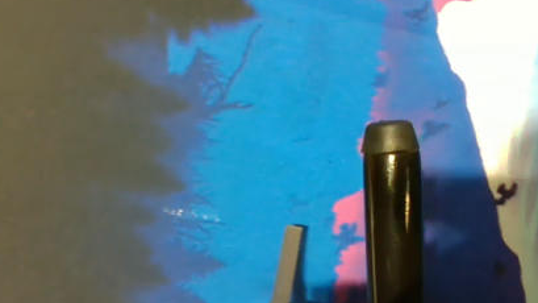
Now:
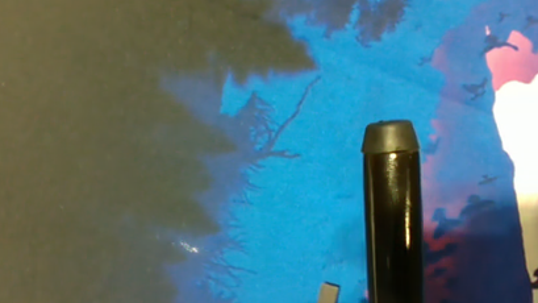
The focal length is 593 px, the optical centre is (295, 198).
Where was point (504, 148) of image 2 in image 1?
[453, 69]
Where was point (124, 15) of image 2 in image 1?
out of view
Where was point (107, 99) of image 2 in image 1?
[57, 74]
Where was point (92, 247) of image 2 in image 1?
[64, 218]
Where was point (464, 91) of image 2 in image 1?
[407, 18]
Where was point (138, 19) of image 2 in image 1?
out of view
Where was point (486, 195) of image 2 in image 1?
[440, 119]
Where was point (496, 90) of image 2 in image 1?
[438, 12]
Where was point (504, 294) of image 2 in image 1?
[468, 214]
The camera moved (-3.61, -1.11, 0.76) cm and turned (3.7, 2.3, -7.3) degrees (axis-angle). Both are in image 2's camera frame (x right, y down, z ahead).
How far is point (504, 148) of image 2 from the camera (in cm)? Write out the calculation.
Match in image 1: (453, 69)
Lens distortion: small
Without the rotation = (453, 69) rotated by (-3.7, -2.3, 7.3) degrees = (439, 129)
Shift in x = 439 - 504 = -65 px
Pixels from centre = 439 - 295 = 144 px
Depth = (focal length * move right - pixels from centre * move ahead) / shift = (593 * (-3.61) - 144 * 0.76) / (-65) = (-2140.73 - 109.44) / (-65) = -2250.17 / (-65) = 34.6 cm
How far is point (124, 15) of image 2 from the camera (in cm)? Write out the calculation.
Match in image 1: out of view, so can't triangulate
Depth ~ 34.0 cm
